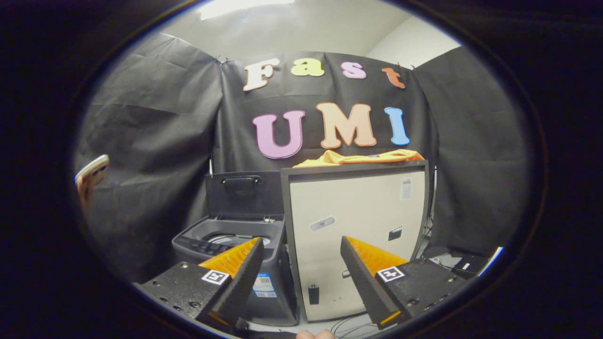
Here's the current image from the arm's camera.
Q: distance between the spot at (404, 155) and the tall beige cabinet near (358, 212)? Give it in centimetres. -> 18.7 cm
The tall beige cabinet near (358, 212) is it farther from camera than the spot at (215, 185)? -> no
How far is the spot at (276, 175) from me, looking through this camera? Give it in centimetres. -> 59.1 cm
what depth is the spot at (297, 227) at
Give it in centimetres. -> 29.0 cm
Is the spot at (319, 286) nearer than 10 cm to the camera or not? -> no
Would you say the orange garment near (360, 157) is behind the spot at (276, 78), depth-wise, from the camera's view? -> no
Quick one: depth of the spot at (404, 155)? Give it in centimetres. -> 30.6 cm
